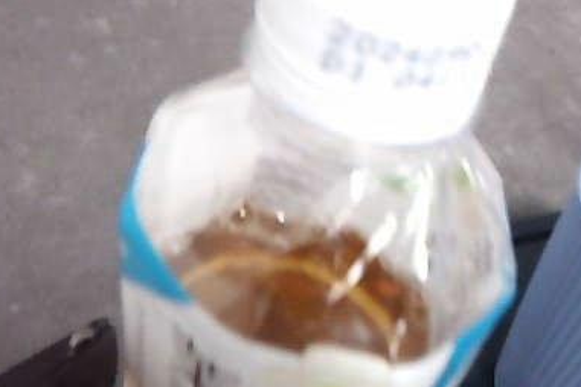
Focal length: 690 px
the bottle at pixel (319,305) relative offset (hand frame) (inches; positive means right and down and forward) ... [-0.2, -0.9, -1.0]
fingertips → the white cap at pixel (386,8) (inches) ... 2.7
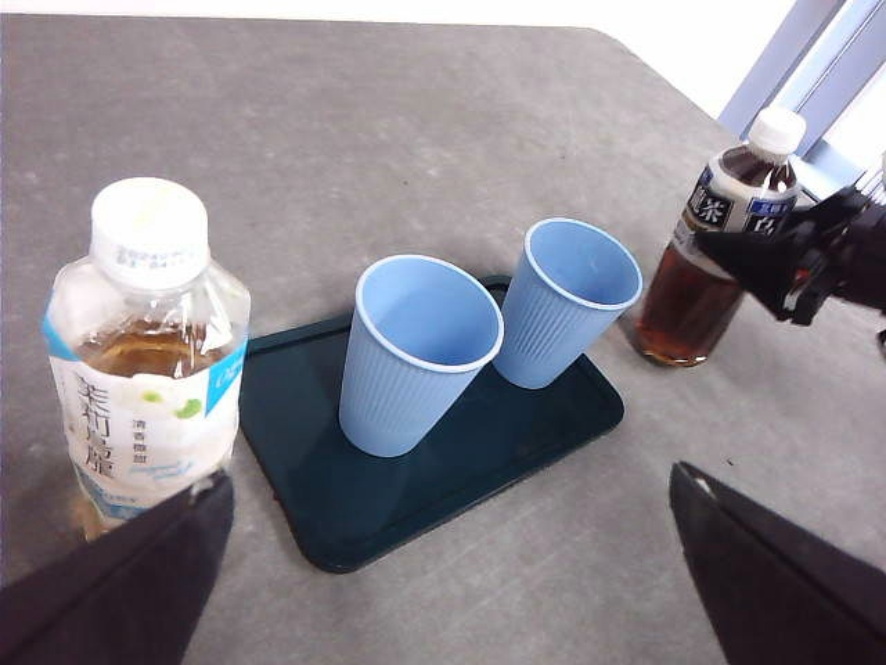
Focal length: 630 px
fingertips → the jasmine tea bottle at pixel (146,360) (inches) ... 4.8
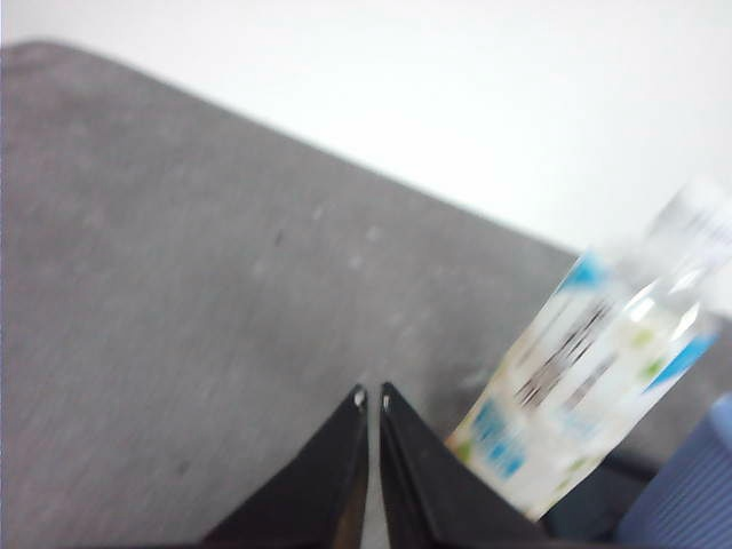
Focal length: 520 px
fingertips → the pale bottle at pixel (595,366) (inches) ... 5.2
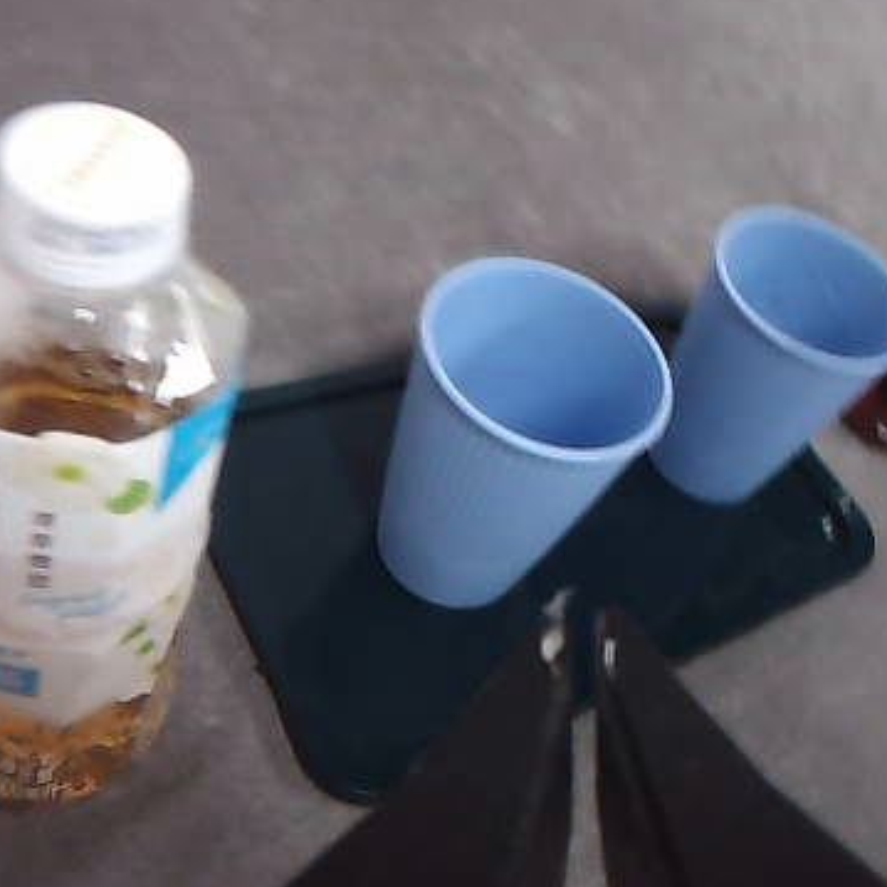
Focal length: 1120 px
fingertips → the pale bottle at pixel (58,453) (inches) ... 5.1
